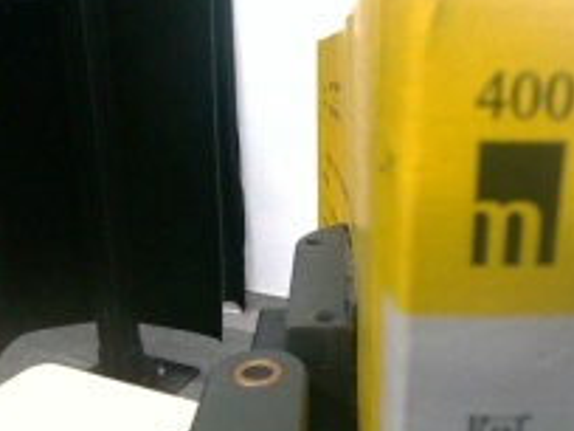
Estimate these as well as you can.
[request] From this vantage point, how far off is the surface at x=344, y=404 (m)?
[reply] ~0.078m
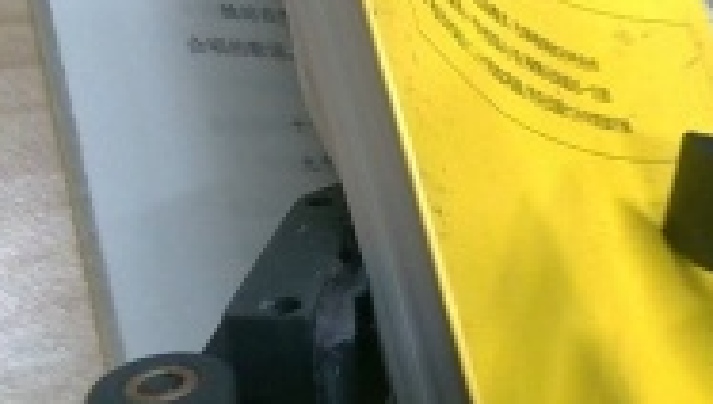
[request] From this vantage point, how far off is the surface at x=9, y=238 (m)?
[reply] ~0.114m
